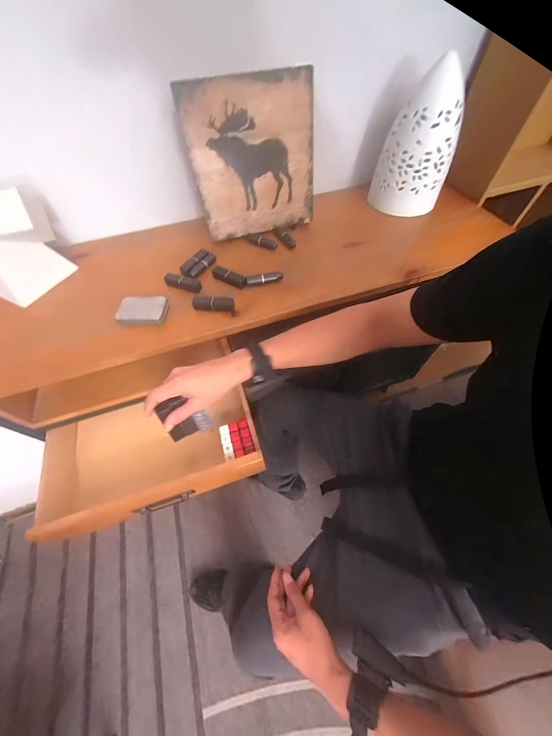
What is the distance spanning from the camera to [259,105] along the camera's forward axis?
480mm

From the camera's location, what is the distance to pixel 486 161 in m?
0.643

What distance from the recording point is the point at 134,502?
52.4cm

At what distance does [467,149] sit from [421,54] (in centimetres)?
21.6

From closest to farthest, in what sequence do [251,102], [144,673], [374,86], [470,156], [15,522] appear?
[251,102]
[374,86]
[470,156]
[144,673]
[15,522]

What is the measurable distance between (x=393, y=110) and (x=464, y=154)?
213mm

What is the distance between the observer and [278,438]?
2.496 ft

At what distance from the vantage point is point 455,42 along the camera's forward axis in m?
0.529

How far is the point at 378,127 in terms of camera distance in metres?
0.691

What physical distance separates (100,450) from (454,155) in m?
1.115

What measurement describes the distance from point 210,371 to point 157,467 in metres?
0.439

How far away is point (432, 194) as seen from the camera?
2.155ft

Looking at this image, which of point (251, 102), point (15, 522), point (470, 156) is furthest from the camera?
point (15, 522)

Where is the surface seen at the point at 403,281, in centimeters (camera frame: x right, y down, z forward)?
(26.9, -18.1, 54.3)

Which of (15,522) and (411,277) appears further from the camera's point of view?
(15,522)

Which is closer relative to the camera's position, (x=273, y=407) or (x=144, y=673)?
(x=273, y=407)

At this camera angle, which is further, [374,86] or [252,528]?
[252,528]

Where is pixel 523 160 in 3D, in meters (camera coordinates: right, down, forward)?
(0.651, -0.545, 0.680)

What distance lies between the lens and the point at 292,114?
19.53 inches

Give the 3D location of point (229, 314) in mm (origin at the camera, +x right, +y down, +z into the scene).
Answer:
(-90, -102, 494)

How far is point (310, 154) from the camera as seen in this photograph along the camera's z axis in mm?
564

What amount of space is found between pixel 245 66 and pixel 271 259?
0.567m

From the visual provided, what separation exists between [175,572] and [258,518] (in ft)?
1.210
